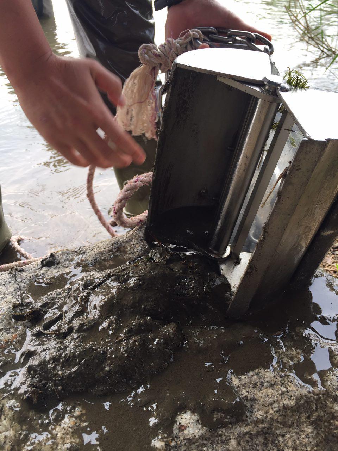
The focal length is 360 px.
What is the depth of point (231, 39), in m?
0.493
